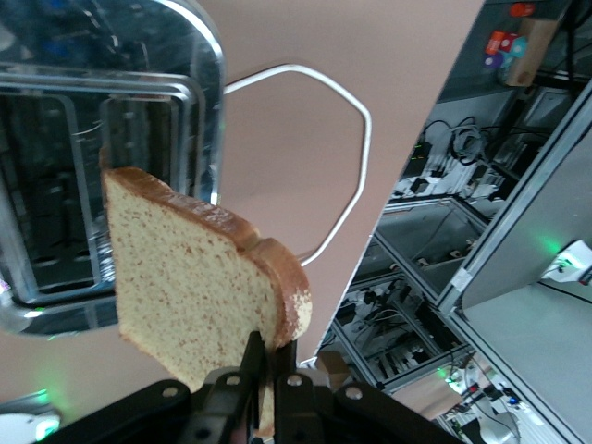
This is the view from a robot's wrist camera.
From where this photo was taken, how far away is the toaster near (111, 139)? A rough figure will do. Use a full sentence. The depth of the toaster near (111, 139) is 0.20 metres.
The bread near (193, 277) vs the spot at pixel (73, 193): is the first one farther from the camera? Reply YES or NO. NO
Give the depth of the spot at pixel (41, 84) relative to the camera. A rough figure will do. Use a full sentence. The spot at pixel (41, 84) is at a depth of 0.17 metres.
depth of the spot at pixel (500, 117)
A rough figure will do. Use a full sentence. The range from the camera to the spot at pixel (500, 117) is 2.00 metres.
